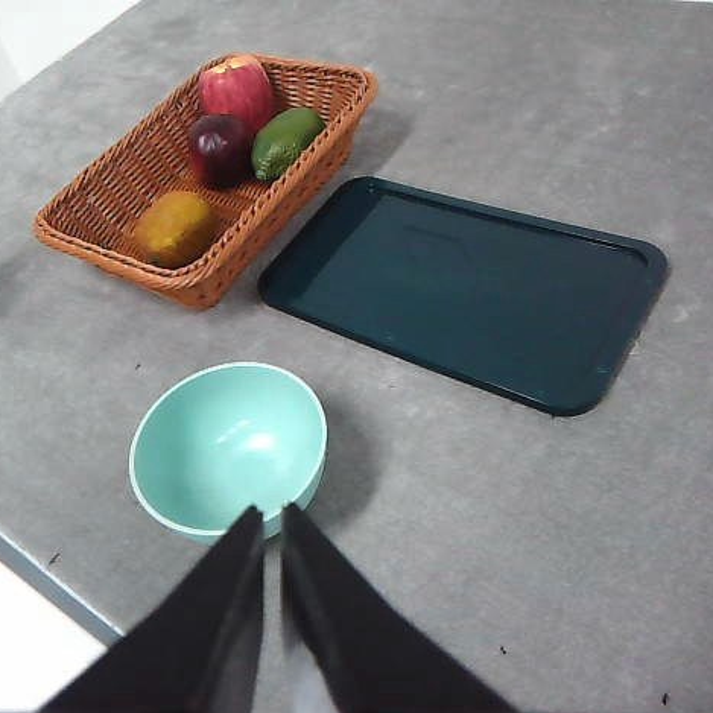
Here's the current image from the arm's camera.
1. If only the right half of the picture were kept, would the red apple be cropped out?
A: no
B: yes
B
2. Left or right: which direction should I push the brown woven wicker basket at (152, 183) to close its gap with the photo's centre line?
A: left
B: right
B
